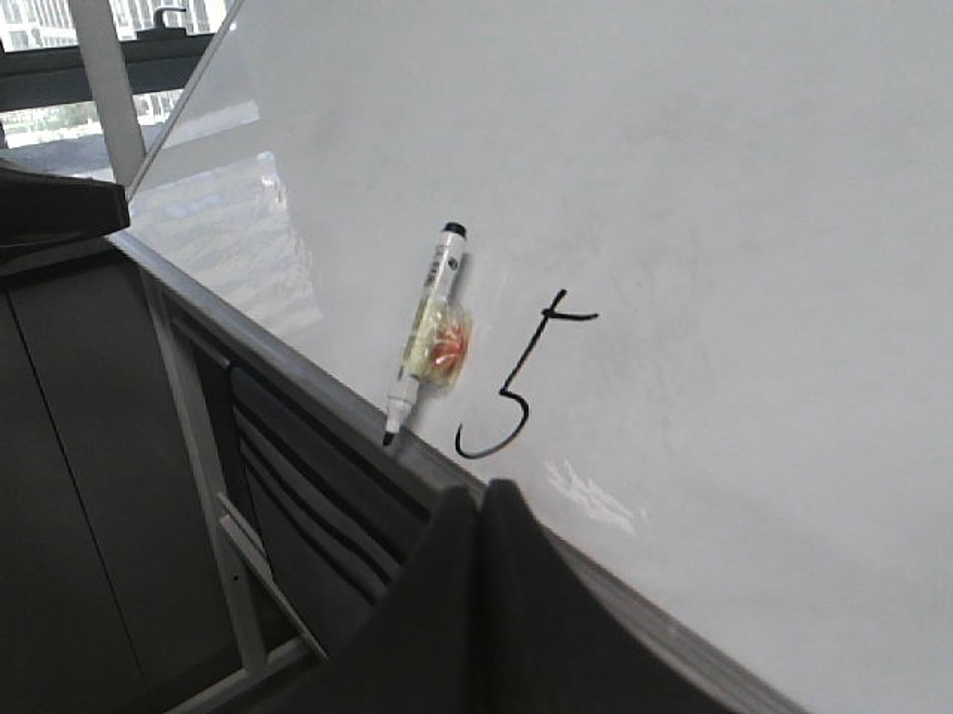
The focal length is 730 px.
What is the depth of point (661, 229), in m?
0.345
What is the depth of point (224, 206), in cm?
65.0
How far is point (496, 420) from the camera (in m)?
0.367
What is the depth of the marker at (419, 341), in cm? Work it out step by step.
Physical span ≈ 12.7 cm
Edges: (385, 445), (458, 225)
Span in the image = √((458 − 385)² + (445 − 225)²) = 232 px
Depth = focal length × physical span ÷ span in the image = 730 × 12.7 ÷ 232 = 40.0 cm
